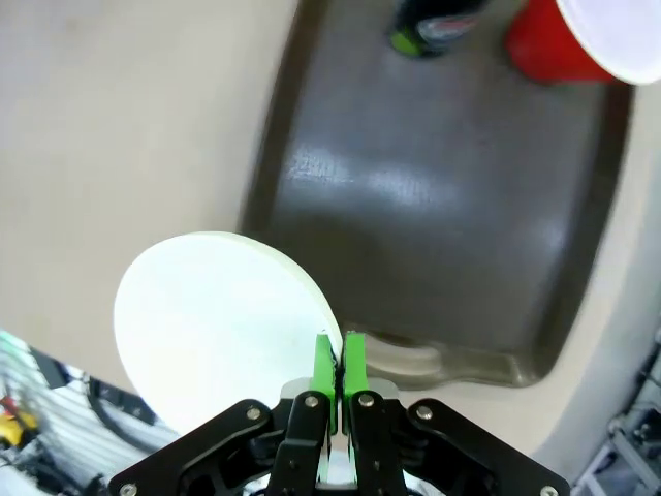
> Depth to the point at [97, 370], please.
Its depth is about 33.5 cm.
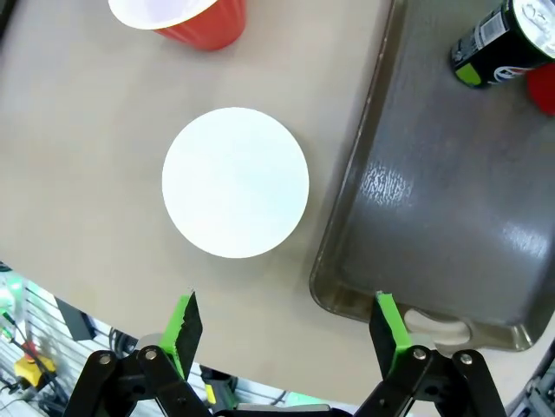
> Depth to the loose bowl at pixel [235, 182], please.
Its depth is about 22.7 cm.
